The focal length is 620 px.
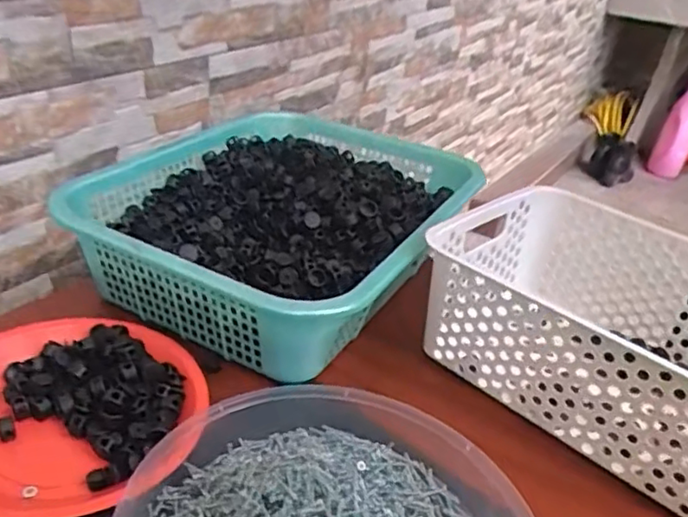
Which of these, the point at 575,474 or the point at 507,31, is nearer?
the point at 575,474

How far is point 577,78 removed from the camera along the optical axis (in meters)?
2.46

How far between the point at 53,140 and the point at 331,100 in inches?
21.66

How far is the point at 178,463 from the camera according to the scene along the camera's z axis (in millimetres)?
377

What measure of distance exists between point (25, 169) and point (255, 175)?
232mm

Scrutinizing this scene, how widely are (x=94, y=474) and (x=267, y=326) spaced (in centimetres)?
15.3

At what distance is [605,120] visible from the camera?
106.74 inches

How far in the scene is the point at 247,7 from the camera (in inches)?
32.01

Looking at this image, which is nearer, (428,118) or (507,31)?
(428,118)

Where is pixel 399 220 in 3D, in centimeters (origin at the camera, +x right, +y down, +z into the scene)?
(5.0, -3.4, 58.1)

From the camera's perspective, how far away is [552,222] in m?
0.62

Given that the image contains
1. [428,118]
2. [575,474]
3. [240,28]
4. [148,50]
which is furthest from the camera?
[428,118]

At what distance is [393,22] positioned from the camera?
1152 mm

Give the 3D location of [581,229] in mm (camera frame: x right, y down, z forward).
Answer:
(223, -27, 612)

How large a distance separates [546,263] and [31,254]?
1.759 ft

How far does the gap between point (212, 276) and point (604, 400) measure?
285mm

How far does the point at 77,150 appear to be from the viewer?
64.7 cm

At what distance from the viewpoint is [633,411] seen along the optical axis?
0.42 meters

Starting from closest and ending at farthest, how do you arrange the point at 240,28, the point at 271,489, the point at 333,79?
the point at 271,489
the point at 240,28
the point at 333,79

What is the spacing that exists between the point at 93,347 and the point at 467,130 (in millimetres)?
1355

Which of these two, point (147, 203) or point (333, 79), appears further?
point (333, 79)

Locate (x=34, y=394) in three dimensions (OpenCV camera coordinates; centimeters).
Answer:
(-22.2, 9.7, 42.1)

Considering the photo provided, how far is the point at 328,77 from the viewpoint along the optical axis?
103.6 cm
